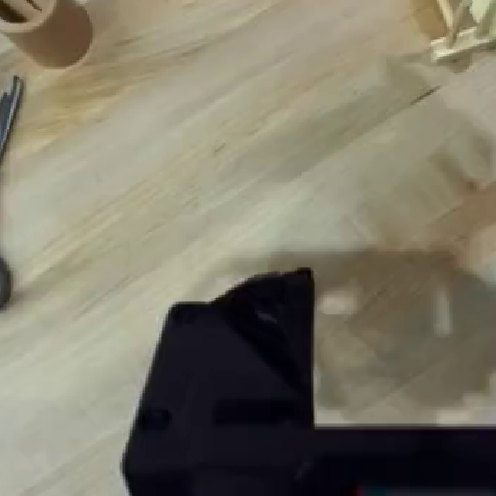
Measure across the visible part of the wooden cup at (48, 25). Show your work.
Real span ≈ 6.4 cm
Opposite edges: (7, 36), (86, 15)
Span in the image = √((86 − 7)² + (36 − 15)²) = 82 px
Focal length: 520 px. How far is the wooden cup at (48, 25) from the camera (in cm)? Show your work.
Distance from the camera = focal length × real span / span in the image = 520 × 6.4 / 82 = 40.6 cm
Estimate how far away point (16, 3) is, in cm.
39.5
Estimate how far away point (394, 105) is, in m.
0.43
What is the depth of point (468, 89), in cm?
43.1
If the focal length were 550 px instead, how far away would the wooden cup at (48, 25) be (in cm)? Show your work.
Distance from the camera = focal length × real span / span in the image = 550 × 6.4 / 82 = 42.9 cm
